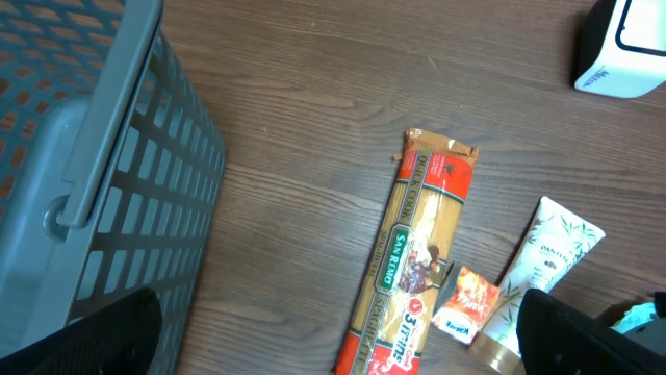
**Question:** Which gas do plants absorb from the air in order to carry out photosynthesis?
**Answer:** Plants absorb carbon dioxide for photosynthesis.

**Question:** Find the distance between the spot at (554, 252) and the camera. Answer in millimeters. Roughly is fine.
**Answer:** 380

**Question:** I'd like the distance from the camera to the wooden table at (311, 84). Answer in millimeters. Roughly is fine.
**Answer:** 449

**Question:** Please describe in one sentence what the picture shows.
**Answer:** The picture shows a wooden surface holding a perforated plastic basket, a long package with a red and yellowish wrapper, a white tube with a leaf pattern, and a few other small items, with dark gripper fingers at the lower edge.

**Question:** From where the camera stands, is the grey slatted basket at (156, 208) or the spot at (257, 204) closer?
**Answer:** grey slatted basket at (156, 208)

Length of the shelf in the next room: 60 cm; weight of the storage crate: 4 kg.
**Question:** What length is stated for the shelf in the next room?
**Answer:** 60 cm

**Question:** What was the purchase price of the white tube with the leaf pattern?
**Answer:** The photo cannot show that.

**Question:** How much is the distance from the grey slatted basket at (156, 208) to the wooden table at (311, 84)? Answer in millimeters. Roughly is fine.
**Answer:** 270

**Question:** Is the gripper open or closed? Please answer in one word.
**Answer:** Open

